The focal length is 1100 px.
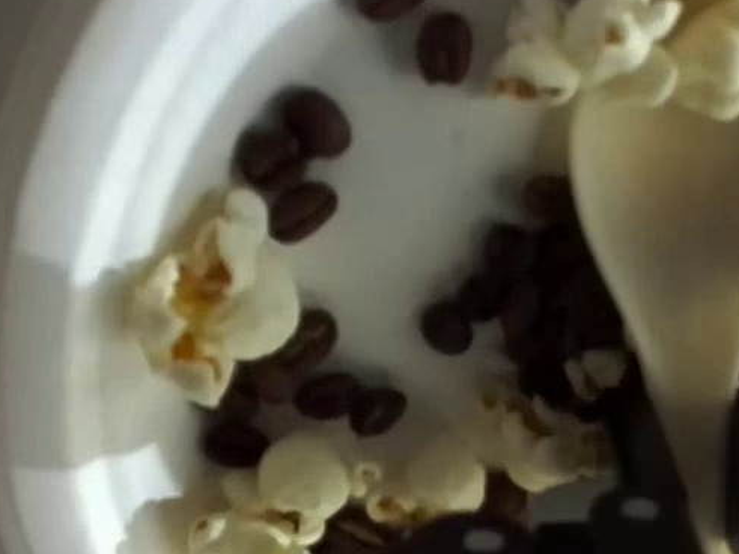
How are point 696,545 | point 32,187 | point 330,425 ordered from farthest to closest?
point 330,425 → point 32,187 → point 696,545

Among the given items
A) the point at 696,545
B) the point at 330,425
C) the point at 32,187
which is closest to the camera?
the point at 696,545

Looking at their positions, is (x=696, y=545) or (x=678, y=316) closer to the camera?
(x=696, y=545)

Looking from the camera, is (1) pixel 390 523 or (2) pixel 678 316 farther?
(1) pixel 390 523

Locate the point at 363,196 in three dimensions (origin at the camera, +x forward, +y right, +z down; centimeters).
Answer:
(15.2, -0.1, -1.1)

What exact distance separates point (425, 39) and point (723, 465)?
0.070 metres

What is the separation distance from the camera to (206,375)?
148mm

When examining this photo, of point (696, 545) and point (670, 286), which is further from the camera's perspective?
point (670, 286)

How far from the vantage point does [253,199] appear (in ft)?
0.484

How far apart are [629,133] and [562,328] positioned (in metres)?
0.031

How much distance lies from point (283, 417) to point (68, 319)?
0.036 metres

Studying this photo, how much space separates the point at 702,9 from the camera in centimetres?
13.6

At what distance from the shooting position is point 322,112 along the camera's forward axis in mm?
144

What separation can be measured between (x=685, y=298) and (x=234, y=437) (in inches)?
2.64

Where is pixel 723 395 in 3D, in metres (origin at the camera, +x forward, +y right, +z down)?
(0.144, 0.047, 0.016)

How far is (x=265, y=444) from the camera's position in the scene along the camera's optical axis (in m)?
0.162

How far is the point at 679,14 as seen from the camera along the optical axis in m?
0.136

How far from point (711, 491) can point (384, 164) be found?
0.208 feet

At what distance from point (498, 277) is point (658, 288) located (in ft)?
0.078

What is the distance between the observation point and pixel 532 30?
14.1 centimetres

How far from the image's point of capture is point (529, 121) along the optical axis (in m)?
0.149

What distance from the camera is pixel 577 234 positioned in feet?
0.503

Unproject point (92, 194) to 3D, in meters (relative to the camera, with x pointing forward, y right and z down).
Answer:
(0.138, -0.033, -0.010)
